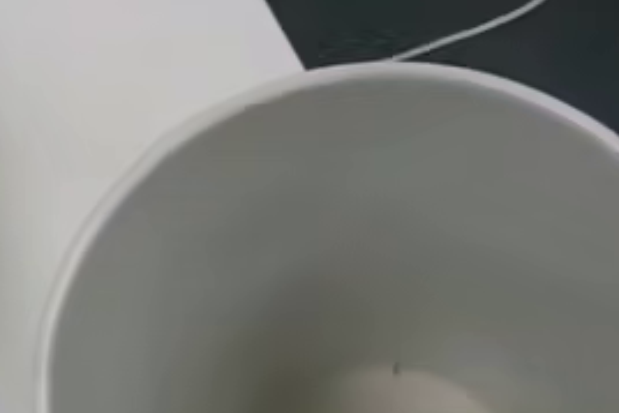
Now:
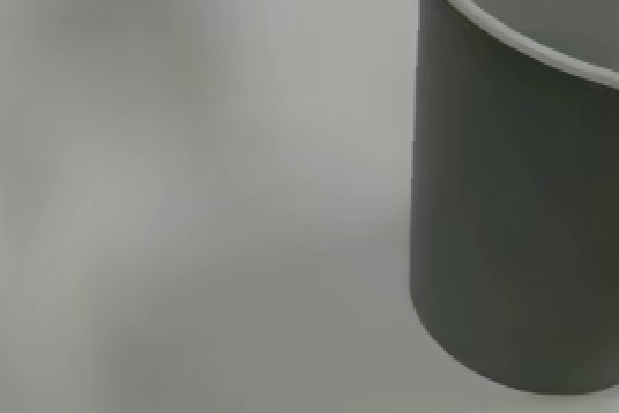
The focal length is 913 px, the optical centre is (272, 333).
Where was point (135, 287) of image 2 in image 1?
out of view
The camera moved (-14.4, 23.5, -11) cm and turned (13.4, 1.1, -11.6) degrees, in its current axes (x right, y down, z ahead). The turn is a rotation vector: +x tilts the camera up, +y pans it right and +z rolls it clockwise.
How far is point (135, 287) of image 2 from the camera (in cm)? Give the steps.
In image 1: out of view, so can't triangulate
Depth by eye ≈ 55.3 cm
